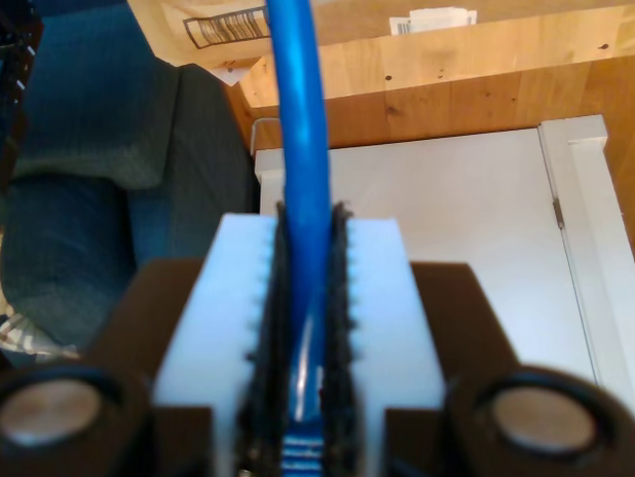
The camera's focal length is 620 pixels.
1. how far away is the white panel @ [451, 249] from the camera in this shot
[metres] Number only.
1.96
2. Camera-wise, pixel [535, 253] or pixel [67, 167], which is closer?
pixel [67, 167]
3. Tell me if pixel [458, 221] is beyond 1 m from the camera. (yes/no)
yes
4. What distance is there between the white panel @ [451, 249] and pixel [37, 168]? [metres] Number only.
1.24
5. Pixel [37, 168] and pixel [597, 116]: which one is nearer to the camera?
pixel [37, 168]
